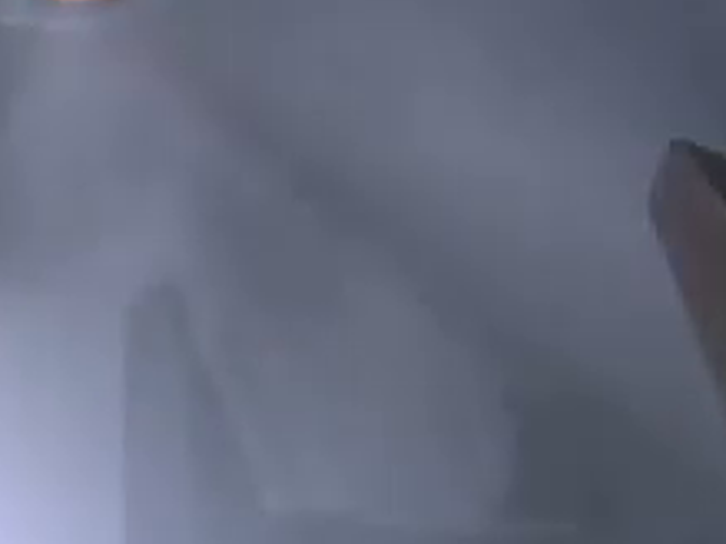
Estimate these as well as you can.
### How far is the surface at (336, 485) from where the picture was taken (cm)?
Roughly 20.5 cm

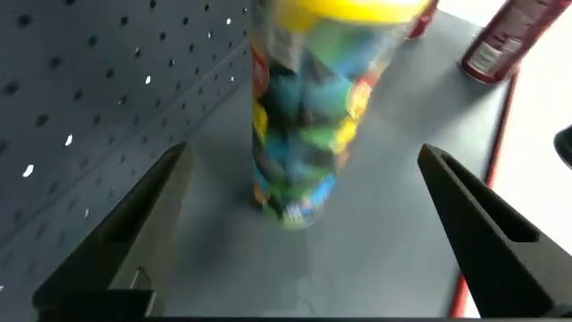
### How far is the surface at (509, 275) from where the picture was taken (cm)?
Roughly 7.5 cm

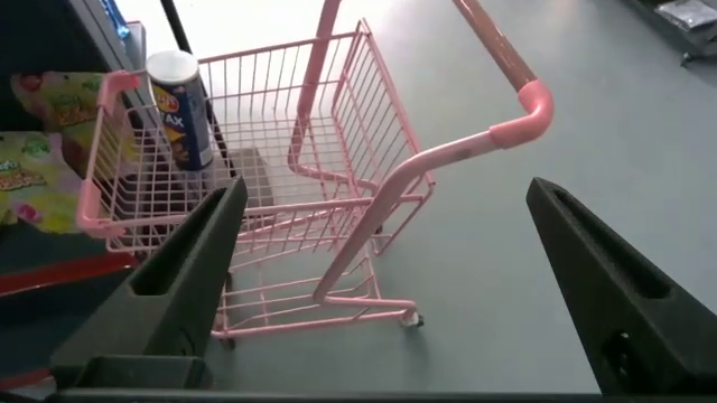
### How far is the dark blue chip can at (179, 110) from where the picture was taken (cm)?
Roughly 54.2 cm

